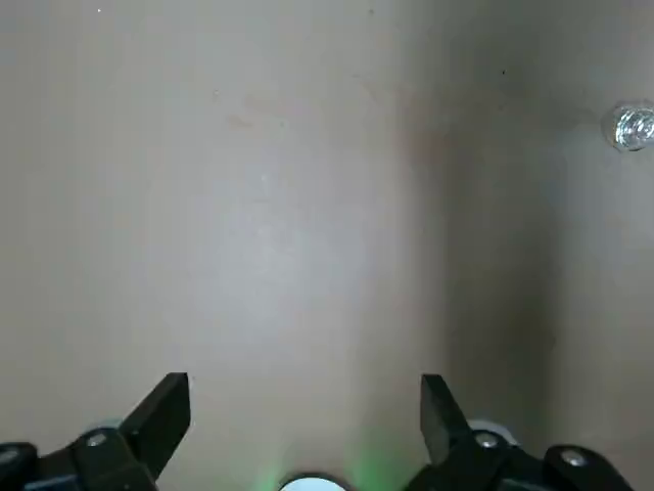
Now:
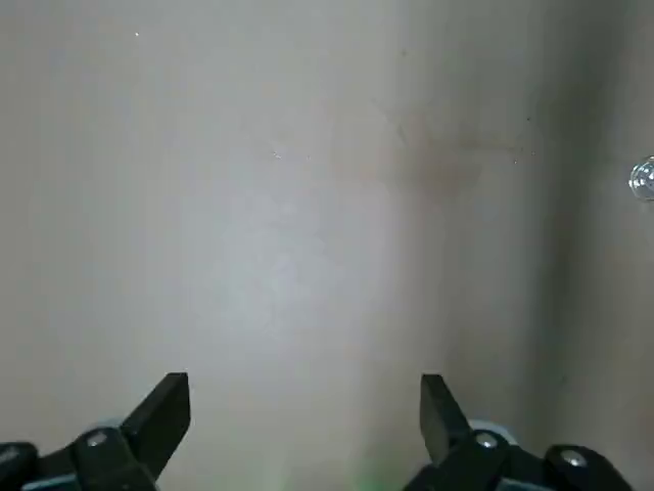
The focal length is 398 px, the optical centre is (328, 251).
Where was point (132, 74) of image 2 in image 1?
[97, 52]
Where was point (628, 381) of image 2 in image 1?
[619, 336]
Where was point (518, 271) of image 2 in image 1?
[501, 231]
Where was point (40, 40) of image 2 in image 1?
out of view
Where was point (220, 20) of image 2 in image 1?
out of view
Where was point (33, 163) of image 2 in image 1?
[6, 149]
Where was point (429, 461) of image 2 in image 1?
on the gripper
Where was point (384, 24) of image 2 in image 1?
out of view
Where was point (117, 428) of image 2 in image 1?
on the gripper
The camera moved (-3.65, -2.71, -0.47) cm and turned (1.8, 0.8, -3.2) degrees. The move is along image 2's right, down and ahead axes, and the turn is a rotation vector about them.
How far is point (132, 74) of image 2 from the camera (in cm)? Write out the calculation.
In image 1: (97, 52)
Lens distortion: small
Without the rotation = (97, 52) rotated by (-1.8, -0.8, 3.2) degrees = (104, 53)
Parallax in x = 104 − 132 = -28 px
Pixels from centre = 104 − 328 = -224 px
Depth = (focal length × move right − pixels from centre × move ahead) / parallax = (398 × (-3.65) − (-224) × (-0.47)) / (-28) = (-1452.7 − 105.28) / (-28) = -1557.98 / (-28) = 55.6 cm
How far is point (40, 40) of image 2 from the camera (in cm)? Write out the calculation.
In image 1: out of view, so can't triangulate
Estimated depth ≈ 54.4 cm
